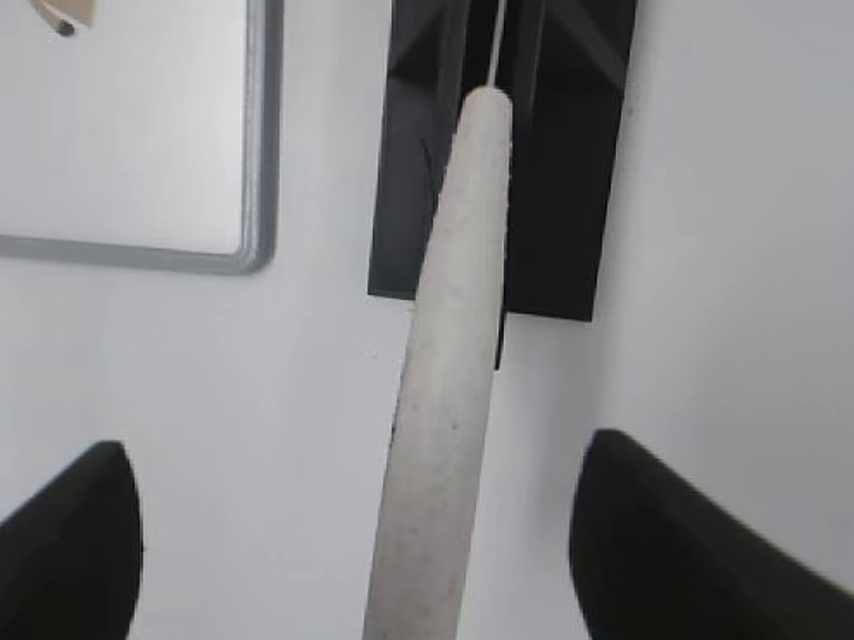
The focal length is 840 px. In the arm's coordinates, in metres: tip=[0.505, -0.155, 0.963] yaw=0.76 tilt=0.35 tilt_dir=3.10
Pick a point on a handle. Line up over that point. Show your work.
Handle: pixel (442, 430)
Spot straight below the gripper: (412, 414)
Offset right in the picture ≈ 0.006 m
Offset up in the picture ≈ -0.003 m
Picture right, in the arm's axes = (cos(yaw), sin(yaw)) = (cos(0.76), sin(0.76)) = (0.725, 0.689)
Picture up, in the arm's axes = (-sin(yaw), cos(yaw)) = (-0.689, 0.725)
Move = offset right × picture right + offset up × picture up = 0.006 × (0.725, 0.689) + (-0.003) × (-0.689, 0.725) = (0.006, 0.002) m
Target = tip + move = (0.505, -0.155) + (0.006, 0.002) = (0.511, -0.153) m
Distance to move = √(0.006² + 0.002²) = 0.006 m
Lined up already (within 0.02 m)? 0.006 < 0.02, so yes
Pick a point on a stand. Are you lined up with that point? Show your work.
Stand: pixel (571, 152)
Spot straight below the gripper: (412, 414)
Offset right in the picture ≈ 0.030 m
Offset up in the picture ≈ 0.053 m
Picture right, in the arm's axes = (cos(yaw), sin(yaw)) = (cos(0.76), sin(0.76)) = (0.725, 0.689)
Picture up, in the arm's axes = (-sin(yaw), cos(yaw)) = (-0.689, 0.725)
Move = offset right × picture right + offset up × picture up = 0.030 × (0.725, 0.689) + 0.053 × (-0.689, 0.725) = (-0.015, 0.059) m
Target = tip + move = (0.505, -0.155) + (-0.015, 0.059) = (0.490, -0.096) m
Distance to move = √((-0.015)² + 0.059²) = 0.061 m
Lined up (within 0.02 m)? 0.061 ≥ 0.02, so no
